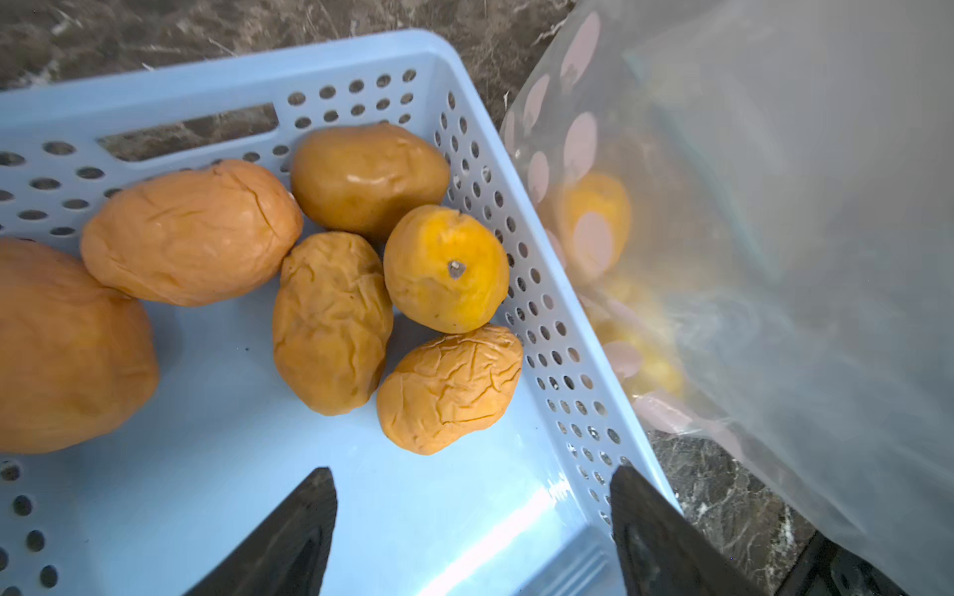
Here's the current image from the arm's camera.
Question: how far r the fingers from the basket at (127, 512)
(Unit: mm) Roughly is fine. Digits only.
Answer: 183

Question: Move the jaws to point at the smooth yellow potato at (365, 172): how far each way? (Unit: mm) Roughly is fine. Digits only. Use signs: + is right and up.
Answer: [-56, +63]

Question: Is the wrinkled potato at (445, 394) sitting left or right of the fingertips?
Answer: left

Question: How far is the smooth yellow potato at (365, 172) beyond where the jaws currently end, along the gripper axis? (Unit: mm) Roughly is fine. Digits only.
Answer: 120

Question: distance from camera to the wrinkled potato at (445, 394)? (Unit: mm) Roughly is fine. Digits only.
Answer: 172

